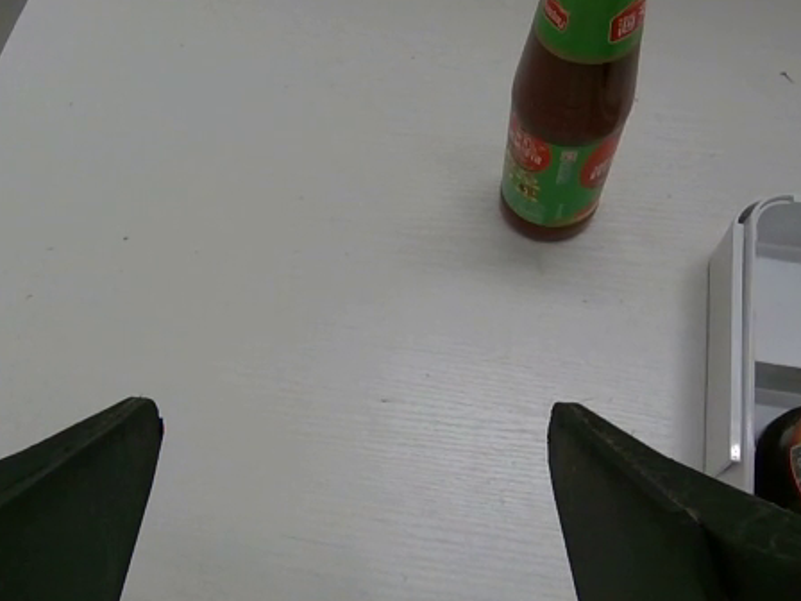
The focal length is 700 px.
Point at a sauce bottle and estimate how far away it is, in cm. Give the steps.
Position in the image: (573, 90)
Edge pixels: (523, 57), (636, 76)
Apparent size = sqrt((636 - 523)^2 + (76 - 57)^2) = 115 px
True size ≈ 4.6 cm
Distance = focal length * true size / apparent size = 700 * 4.6 / 115 = 28.0 cm
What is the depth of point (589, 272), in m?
0.37
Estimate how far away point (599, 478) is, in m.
0.11
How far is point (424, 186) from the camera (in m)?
0.40
